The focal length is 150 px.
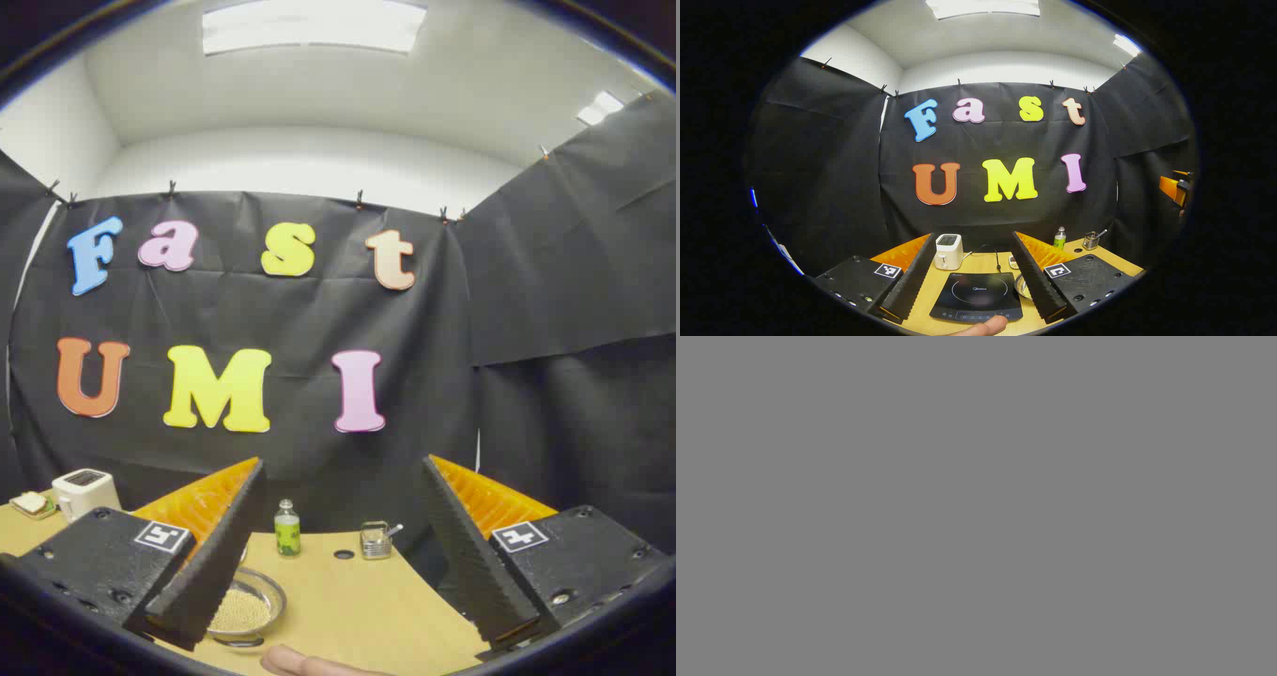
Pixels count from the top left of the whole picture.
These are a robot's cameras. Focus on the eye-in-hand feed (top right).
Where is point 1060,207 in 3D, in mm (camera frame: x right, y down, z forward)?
(542, 279, 832)

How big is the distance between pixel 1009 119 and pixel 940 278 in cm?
114.5

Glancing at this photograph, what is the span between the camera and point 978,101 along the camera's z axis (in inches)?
39.06

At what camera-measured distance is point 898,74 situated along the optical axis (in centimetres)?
169.6

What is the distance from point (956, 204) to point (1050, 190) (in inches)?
24.13

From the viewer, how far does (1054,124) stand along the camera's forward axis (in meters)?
0.951

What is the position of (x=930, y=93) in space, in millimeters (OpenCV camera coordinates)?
(-376, -710, 1022)

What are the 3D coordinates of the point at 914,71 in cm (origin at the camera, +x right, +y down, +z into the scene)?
(-101.8, -182.5, 175.0)

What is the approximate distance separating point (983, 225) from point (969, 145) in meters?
0.592

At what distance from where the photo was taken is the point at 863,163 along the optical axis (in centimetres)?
76.1

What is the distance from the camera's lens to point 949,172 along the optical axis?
0.923 meters

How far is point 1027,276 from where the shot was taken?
80 mm

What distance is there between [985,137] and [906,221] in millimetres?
833

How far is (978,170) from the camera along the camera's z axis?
0.932m

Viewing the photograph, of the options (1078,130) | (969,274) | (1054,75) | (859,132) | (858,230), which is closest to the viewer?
(969,274)

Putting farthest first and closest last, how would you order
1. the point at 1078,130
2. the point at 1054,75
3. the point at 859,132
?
the point at 1054,75
the point at 1078,130
the point at 859,132

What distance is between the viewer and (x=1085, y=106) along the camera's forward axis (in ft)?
3.026

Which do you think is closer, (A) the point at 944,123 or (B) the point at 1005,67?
(A) the point at 944,123

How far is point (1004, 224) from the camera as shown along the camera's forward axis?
869 millimetres

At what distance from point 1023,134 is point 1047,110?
34.4cm

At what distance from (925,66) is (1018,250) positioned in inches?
108.06

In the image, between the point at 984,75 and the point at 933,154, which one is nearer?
the point at 933,154

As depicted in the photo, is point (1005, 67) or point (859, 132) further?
point (1005, 67)
